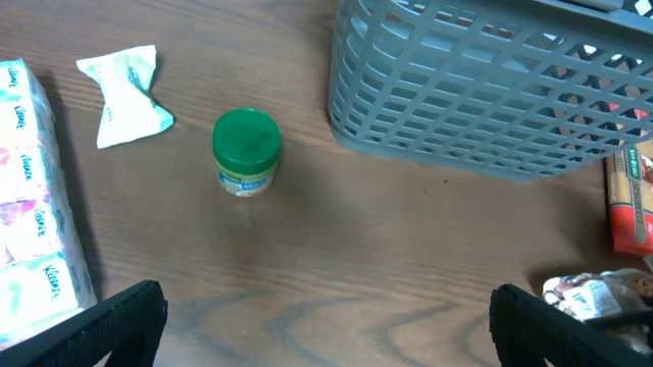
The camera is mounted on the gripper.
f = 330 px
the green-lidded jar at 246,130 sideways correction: 8 centimetres left
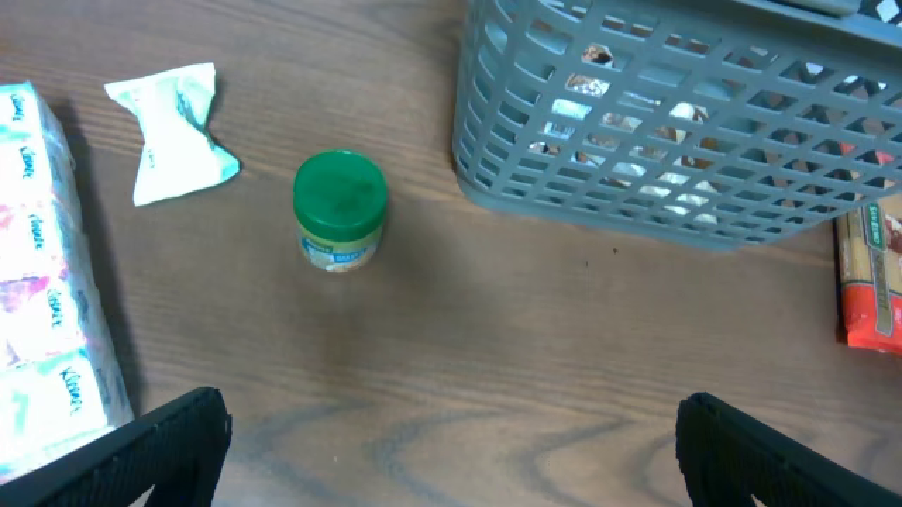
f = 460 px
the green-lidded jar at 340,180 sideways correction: 8 centimetres left
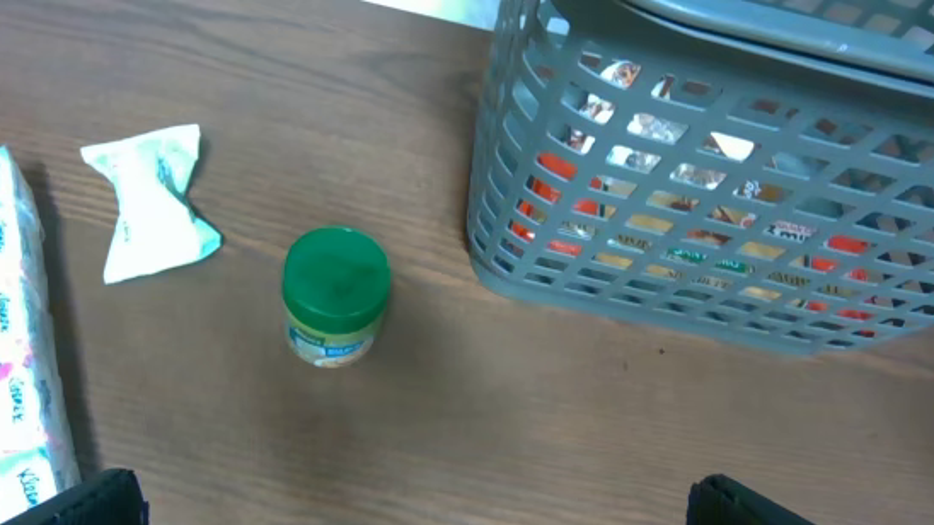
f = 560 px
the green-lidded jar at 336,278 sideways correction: 5 centimetres left
